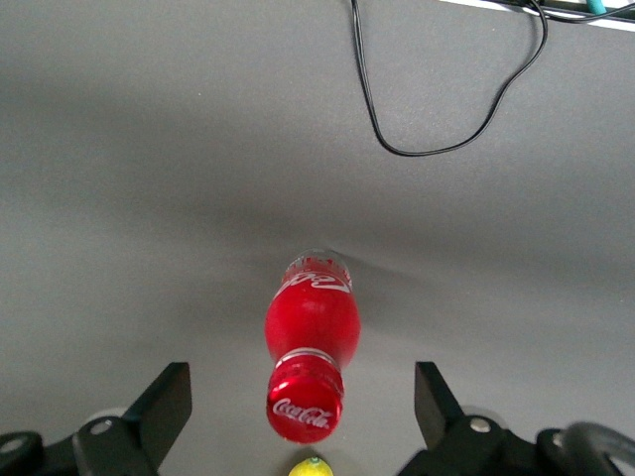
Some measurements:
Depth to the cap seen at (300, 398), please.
12.9 cm
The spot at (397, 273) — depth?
31.1 cm
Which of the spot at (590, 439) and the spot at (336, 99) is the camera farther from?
the spot at (336, 99)
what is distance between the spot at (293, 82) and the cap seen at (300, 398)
23.9 cm
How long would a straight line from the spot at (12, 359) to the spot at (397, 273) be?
32.9 cm
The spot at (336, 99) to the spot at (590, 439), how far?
26.2 cm
